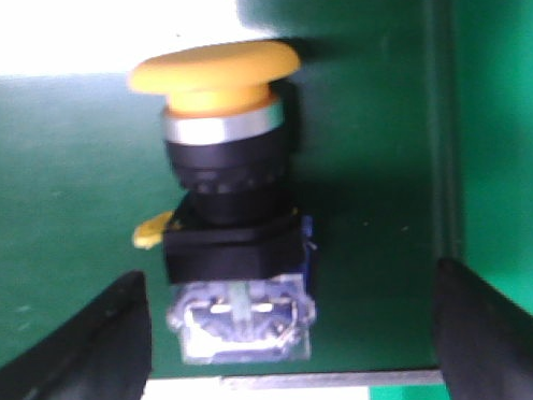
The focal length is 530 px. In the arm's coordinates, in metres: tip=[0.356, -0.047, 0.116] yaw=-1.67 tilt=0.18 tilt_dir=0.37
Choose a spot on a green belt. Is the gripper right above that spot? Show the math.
Green belt: at (527, 77)
Where the gripper would land: (304, 272)
Offset right in the image ~ 0.081 m
Offset up in the image ~ 0.043 m
Image right, in the arm's axes = (cos(yaw), sin(yaw)) = (cos(-1.67), sin(-1.67)) = (-0.099, -0.995)
Image up, in the arm's axes = (-sin(yaw), cos(yaw)) = (0.995, -0.099)
Move = offset right * image right + offset up * image up = 0.081 * (-0.099, -0.995) + 0.043 * (0.995, -0.099) = (0.035, -0.085) m
Target = tip + move = (0.356, -0.047) + (0.035, -0.085) = (0.391, -0.132) m
Distance to move = sqrt(0.035**2 + (-0.085)**2) = 0.092 m
Lined up (within 0.02 m)? 0.092 >= 0.02, so no
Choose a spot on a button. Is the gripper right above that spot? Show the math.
Button: at (230, 196)
Where the gripper would land: (304, 272)
Offset right in the image ~ -0.017 m
Offset up in the image ~ 0.021 m
Image right, in the arm's axes = (cos(yaw), sin(yaw)) = (cos(-1.67), sin(-1.67)) = (-0.099, -0.995)
Image up, in the arm's axes = (-sin(yaw), cos(yaw)) = (0.995, -0.099)
Move = offset right * image right + offset up * image up = -0.017 * (-0.099, -0.995) + 0.021 * (0.995, -0.099) = (0.023, 0.015) m
Target = tip + move = (0.356, -0.047) + (0.023, 0.015) = (0.379, -0.032) m
Distance to move = sqrt(0.023**2 + 0.015**2) = 0.027 m
Lined up (within 0.02 m)? 0.027 >= 0.02, so no
